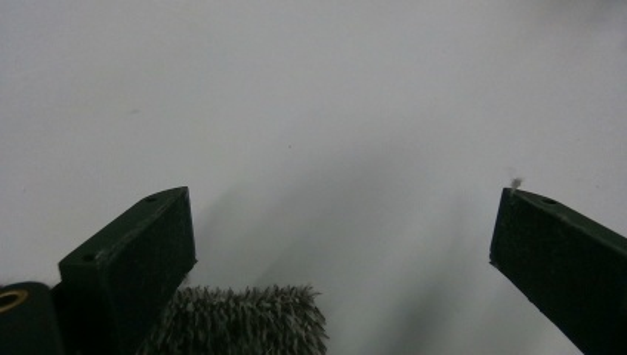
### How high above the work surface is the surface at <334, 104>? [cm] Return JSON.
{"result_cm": 0.0}

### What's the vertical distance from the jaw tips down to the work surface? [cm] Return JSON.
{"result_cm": 2.0}

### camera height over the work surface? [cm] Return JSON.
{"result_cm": 12.2}

